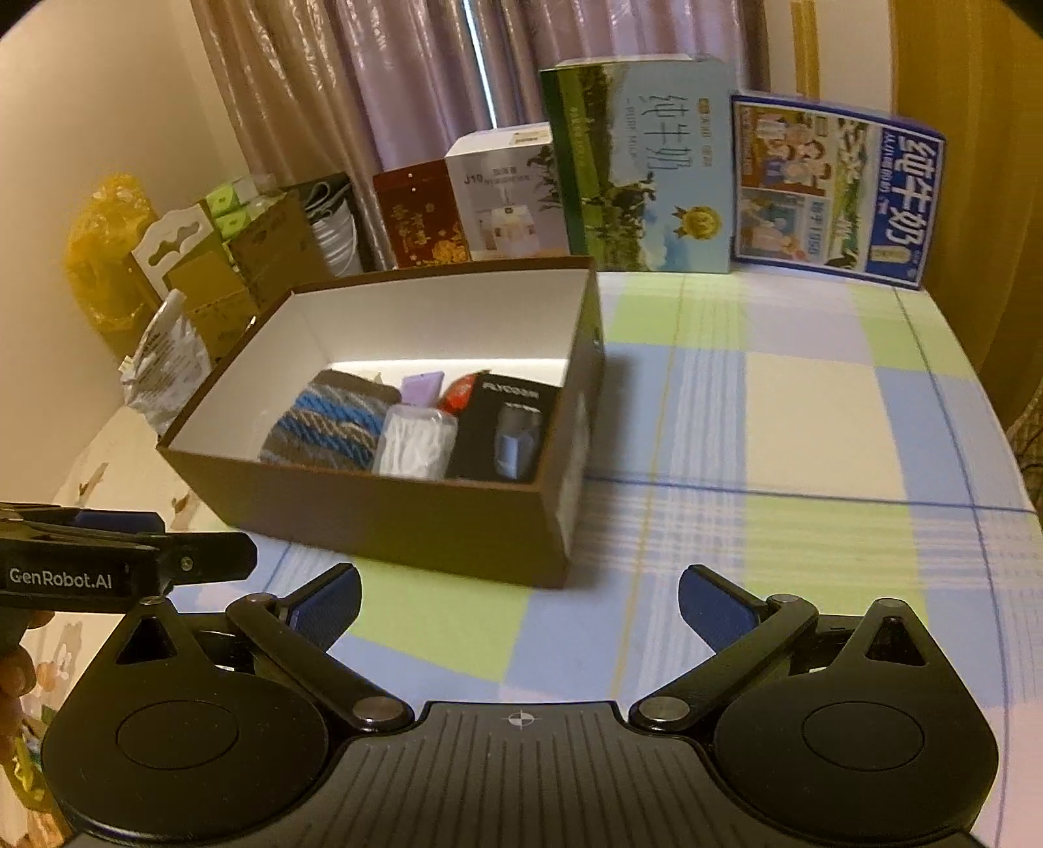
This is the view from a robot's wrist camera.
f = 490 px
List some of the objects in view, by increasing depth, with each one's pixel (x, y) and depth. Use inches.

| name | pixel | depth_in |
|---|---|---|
| black Flycom box | [504, 424] | 14.0 |
| clear plastic container | [414, 442] | 14.7 |
| striped knitted fabric | [336, 421] | 15.1 |
| dark red package | [455, 398] | 15.9 |
| cardboard box | [844, 192] | 16.6 |
| cardboard box | [643, 145] | 17.3 |
| cardboard box | [540, 320] | 17.4 |
| purple object | [423, 390] | 18.4 |
| cardboard box | [506, 190] | 20.6 |

